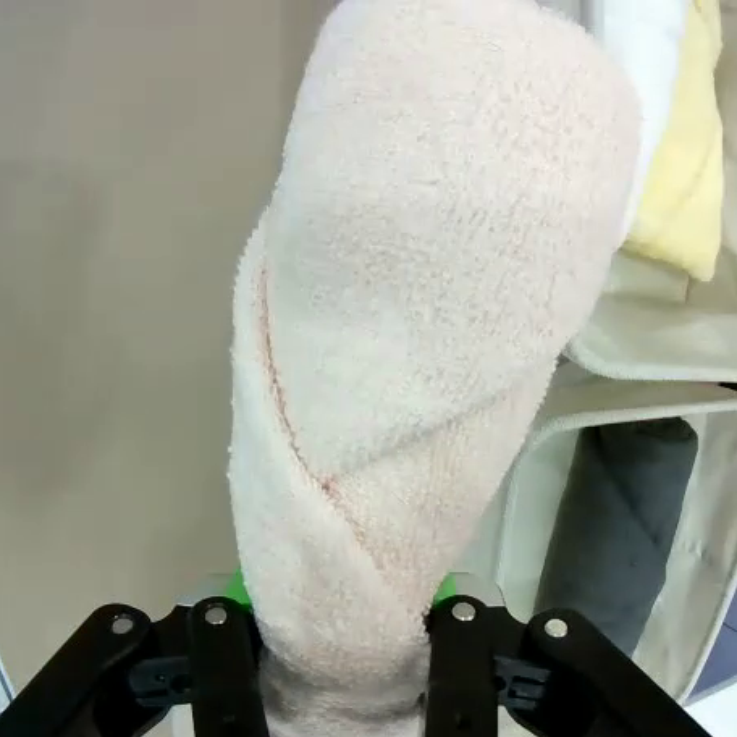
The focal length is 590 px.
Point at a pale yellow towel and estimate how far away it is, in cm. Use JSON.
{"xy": [678, 227], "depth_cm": 30.9}
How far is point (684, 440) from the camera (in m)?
0.349
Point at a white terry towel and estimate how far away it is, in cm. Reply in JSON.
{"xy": [425, 259], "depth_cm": 9.3}
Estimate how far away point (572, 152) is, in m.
0.089
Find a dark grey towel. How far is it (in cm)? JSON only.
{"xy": [619, 509], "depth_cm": 36.6}
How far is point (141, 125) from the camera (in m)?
0.282
